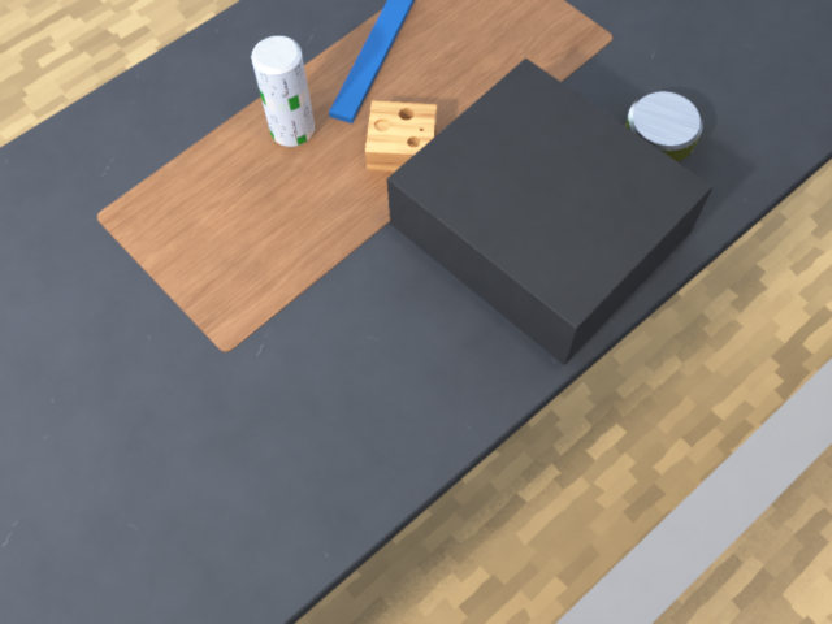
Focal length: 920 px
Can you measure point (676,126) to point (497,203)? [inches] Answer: 10 in
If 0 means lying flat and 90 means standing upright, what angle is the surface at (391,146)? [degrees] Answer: 2 deg
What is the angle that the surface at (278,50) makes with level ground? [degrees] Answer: 0 deg
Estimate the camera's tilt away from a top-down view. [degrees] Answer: 26 deg
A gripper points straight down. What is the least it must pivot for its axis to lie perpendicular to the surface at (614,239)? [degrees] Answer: 0 deg
